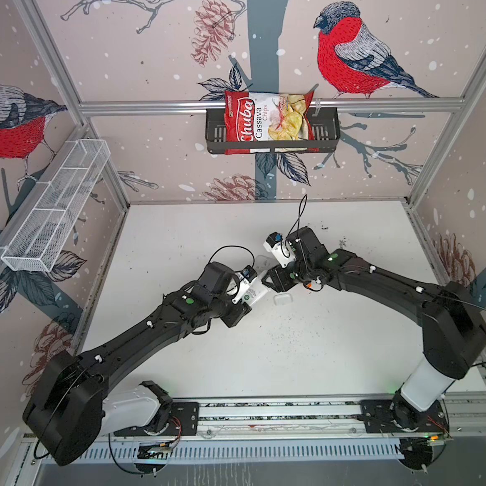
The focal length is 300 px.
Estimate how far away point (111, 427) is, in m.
0.51
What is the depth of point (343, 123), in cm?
103.4
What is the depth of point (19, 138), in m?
0.75
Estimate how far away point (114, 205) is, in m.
1.24
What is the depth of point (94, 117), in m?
0.99
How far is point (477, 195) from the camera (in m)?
0.92
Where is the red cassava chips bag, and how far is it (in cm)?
(250, 117), 88.5 cm
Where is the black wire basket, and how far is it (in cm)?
(326, 128), 96.0 cm
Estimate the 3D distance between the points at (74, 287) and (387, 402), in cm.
97.0
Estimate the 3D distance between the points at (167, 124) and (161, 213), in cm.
36.6
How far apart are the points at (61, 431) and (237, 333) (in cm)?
52.9
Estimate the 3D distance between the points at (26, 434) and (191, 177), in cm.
89.1
